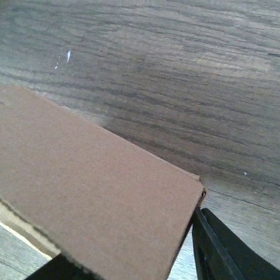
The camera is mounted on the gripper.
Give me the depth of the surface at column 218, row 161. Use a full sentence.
The distance from the camera to the surface at column 218, row 161 is 18.7 centimeters.
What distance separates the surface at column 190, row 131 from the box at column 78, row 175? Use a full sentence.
Going straight from the surface at column 190, row 131 to the box at column 78, row 175 covers 13.3 centimeters.
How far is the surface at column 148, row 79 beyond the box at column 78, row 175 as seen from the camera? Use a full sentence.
Depth-wise, the surface at column 148, row 79 exceeds the box at column 78, row 175 by 12.9 centimeters.
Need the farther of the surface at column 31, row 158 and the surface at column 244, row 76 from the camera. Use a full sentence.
When the surface at column 31, row 158 and the surface at column 244, row 76 are compared by camera distance, the farther is the surface at column 244, row 76.
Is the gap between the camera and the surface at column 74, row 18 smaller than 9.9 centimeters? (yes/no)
No
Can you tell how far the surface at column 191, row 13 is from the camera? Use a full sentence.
From the lens, the surface at column 191, row 13 is about 20.5 centimeters away.
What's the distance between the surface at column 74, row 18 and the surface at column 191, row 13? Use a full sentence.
The distance separating the surface at column 74, row 18 and the surface at column 191, row 13 is roughly 12.1 centimeters.
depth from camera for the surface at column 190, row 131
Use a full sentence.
In camera coordinates, the surface at column 190, row 131 has a depth of 19.6 centimeters.
